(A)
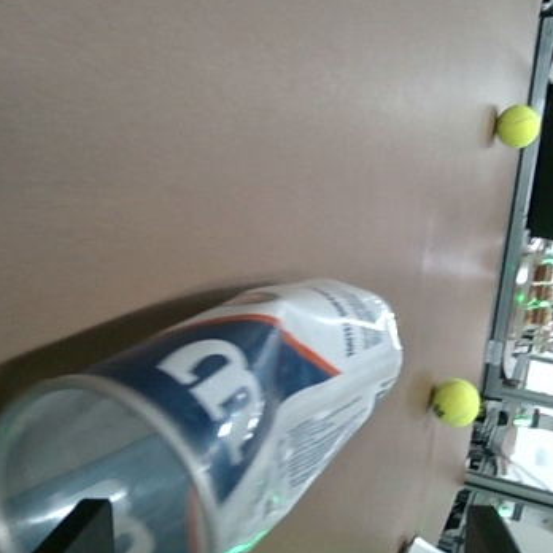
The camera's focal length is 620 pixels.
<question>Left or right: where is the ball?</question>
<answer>right</answer>
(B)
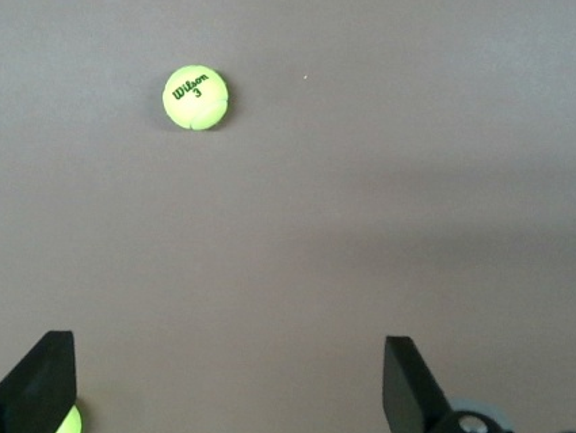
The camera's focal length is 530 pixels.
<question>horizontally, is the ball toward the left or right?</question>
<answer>left</answer>
